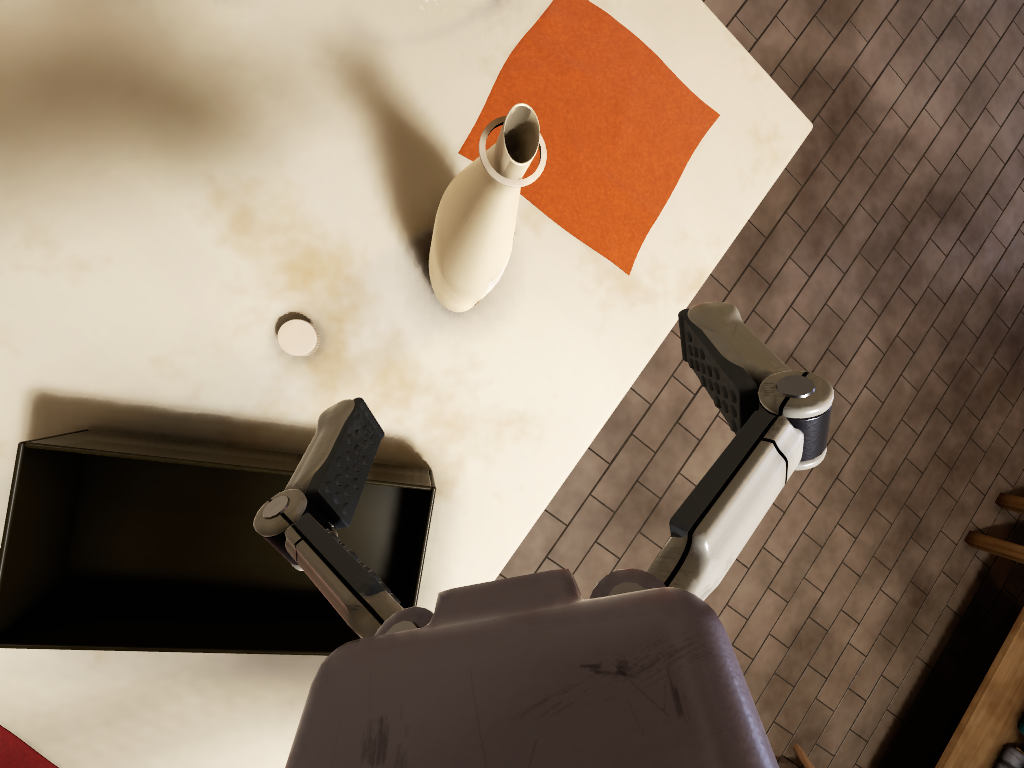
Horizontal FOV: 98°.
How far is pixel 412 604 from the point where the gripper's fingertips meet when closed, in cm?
33.4

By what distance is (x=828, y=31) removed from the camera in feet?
5.084

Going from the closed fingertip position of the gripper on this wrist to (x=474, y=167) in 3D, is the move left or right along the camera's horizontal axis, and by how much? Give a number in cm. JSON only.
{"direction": "left", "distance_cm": 2.4}

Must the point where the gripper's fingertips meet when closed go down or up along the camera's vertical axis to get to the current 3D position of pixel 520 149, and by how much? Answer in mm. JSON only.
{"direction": "up", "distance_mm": 120}

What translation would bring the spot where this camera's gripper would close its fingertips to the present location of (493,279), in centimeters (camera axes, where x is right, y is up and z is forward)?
(-1.6, 7.6, 20.7)

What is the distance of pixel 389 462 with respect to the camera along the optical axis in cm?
44.5

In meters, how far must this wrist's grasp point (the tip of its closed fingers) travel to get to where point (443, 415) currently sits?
0.335

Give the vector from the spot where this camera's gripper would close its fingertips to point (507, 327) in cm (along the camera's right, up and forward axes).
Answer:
(-0.6, 5.7, 33.7)

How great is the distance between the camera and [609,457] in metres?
1.421

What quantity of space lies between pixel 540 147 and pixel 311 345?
0.285m

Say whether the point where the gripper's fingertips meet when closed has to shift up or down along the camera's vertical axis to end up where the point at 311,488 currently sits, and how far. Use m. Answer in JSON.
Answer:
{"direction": "down", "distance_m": 0.027}

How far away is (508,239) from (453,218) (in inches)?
1.52

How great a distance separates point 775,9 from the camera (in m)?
1.498

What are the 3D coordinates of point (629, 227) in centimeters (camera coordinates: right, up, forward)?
(13.0, 17.3, 49.3)

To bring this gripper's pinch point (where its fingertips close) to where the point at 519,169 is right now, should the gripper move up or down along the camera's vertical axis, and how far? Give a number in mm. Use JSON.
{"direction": "up", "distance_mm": 97}

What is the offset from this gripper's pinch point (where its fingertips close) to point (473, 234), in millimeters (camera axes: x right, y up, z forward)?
(-26, 90, 147)

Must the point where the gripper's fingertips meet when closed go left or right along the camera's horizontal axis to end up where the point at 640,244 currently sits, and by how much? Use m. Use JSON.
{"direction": "right", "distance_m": 0.141}

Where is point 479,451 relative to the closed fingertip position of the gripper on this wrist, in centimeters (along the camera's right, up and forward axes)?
(-3.6, -7.3, 33.5)

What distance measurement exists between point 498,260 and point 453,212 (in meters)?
0.043

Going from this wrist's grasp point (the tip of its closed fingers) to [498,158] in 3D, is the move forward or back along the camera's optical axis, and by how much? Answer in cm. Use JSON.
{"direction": "forward", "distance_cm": 8.3}
